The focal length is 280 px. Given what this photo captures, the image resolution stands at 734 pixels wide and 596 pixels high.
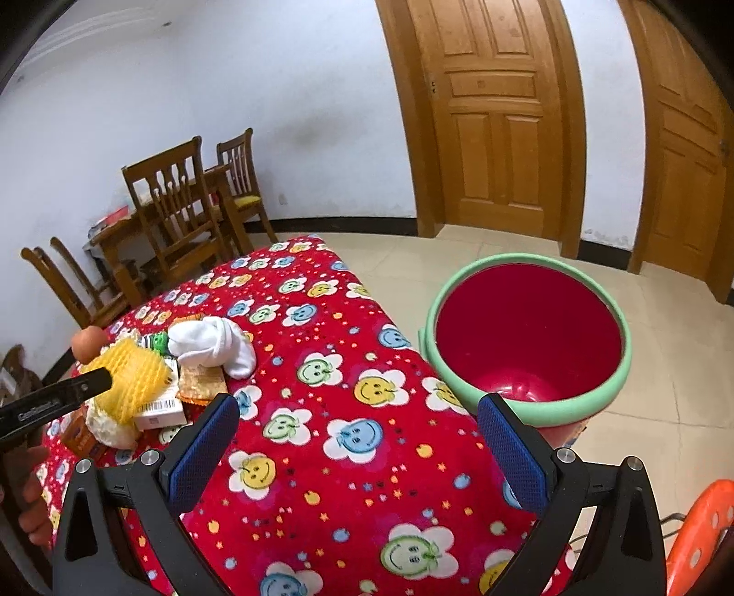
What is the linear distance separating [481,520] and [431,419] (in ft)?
0.247

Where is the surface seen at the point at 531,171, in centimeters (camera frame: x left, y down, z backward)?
(-98.6, -82.0, -127.3)

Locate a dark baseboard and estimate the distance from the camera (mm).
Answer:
[340,226], 1990 mm

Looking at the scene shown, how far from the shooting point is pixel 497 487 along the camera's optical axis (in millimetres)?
124

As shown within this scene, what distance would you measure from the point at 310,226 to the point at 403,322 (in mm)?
1347

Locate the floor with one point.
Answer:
(679, 349)

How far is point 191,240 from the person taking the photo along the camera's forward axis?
1.144 meters

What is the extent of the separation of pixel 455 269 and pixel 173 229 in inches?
54.17

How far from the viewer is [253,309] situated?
0.328 m

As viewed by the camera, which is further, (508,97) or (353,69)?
(353,69)

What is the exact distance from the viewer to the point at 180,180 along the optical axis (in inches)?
38.49

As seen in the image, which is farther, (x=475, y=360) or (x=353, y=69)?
(x=353, y=69)

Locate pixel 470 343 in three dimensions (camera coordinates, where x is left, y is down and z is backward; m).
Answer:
(-0.168, 0.046, -0.409)

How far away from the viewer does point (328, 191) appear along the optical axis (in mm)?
1864

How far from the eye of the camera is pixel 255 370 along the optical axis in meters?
0.241

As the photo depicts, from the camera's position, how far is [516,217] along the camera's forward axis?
148.9 cm

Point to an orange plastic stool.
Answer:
(702, 537)

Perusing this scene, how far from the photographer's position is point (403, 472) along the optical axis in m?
0.146

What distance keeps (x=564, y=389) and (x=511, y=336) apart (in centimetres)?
12.9

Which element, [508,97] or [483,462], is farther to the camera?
[508,97]

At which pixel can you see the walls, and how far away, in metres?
(285, 92), 1.448 metres
